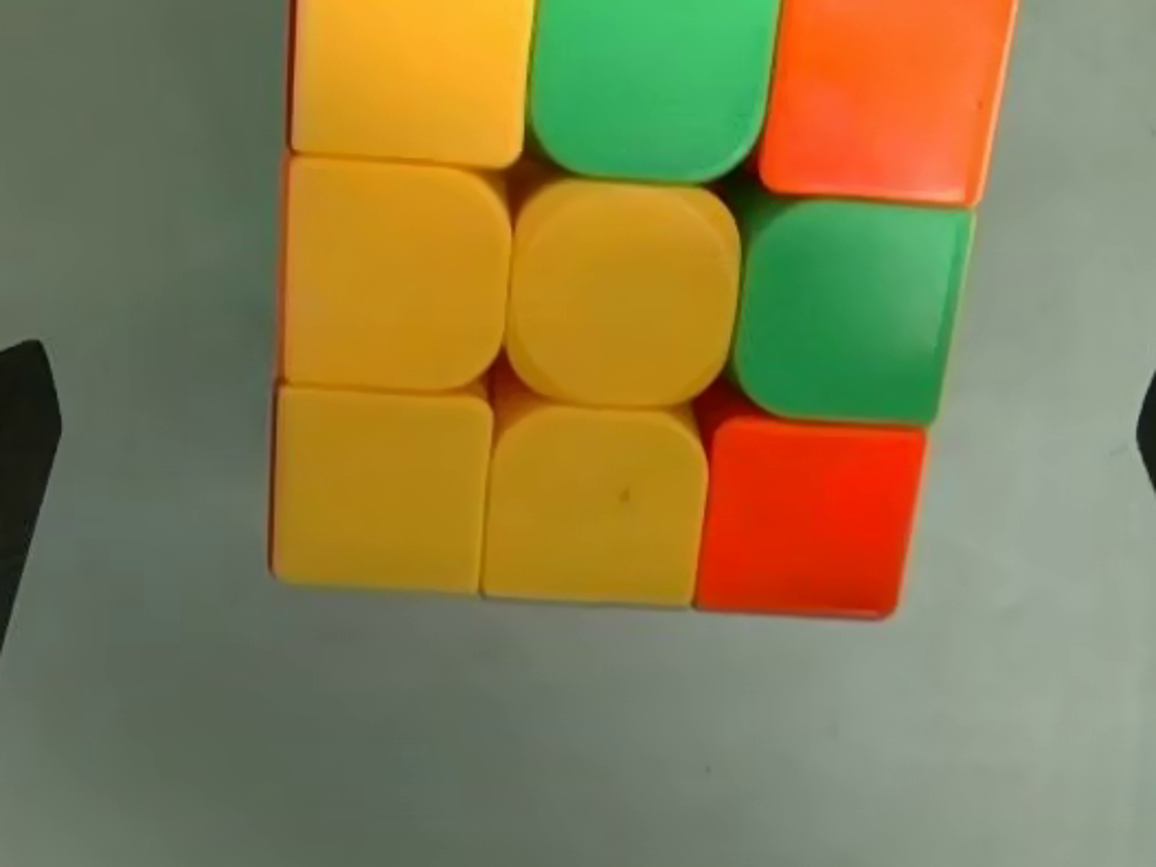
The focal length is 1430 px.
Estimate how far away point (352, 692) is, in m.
0.187
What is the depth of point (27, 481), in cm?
11.3
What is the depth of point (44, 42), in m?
0.159
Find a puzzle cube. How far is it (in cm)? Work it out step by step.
Pixel: (641, 134)
Opposite edges: (283, 242), (963, 288)
Apparent size = sqrt((963 - 283)**2 + (288 - 242)**2) = 682 px
Actual size ~ 5.5 cm
Depth = focal length * actual size / apparent size = 1430 * 5.5 / 682 = 11.5 cm
